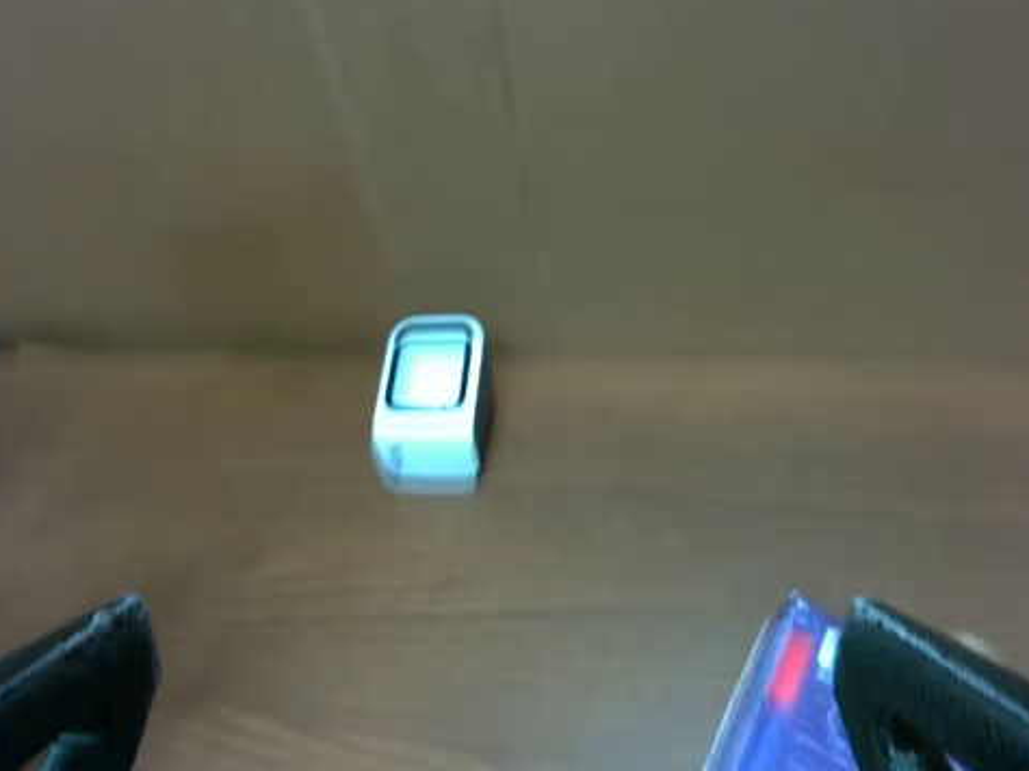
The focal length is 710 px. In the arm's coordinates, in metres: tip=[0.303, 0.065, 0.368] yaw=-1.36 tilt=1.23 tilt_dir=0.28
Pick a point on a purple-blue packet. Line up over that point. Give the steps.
Purple-blue packet: pixel (780, 728)
Where the gripper would land: below the picture
Offset right in the picture ≈ 0.083 m
Offset up in the picture ≈ 0.075 m
Picture right, in the arm's axes = (cos(yaw), sin(yaw)) = (cos(-1.36), sin(-1.36)) = (0.209, -0.978)
Picture up, in the arm's axes = (-sin(yaw), cos(yaw)) = (0.978, 0.209)
Move = offset right × picture right + offset up × picture up = 0.083 × (0.209, -0.978) + 0.075 × (0.978, 0.209) = (0.091, -0.065) m
New position = tip + move = (0.303, 0.065) + (0.091, -0.065) = (0.394, 0.000) m
Distance to move = √(0.091² + (-0.065)²) = 0.112 m
Lined up before the move (within 0.02 m)? 0.112 ≥ 0.02, so no
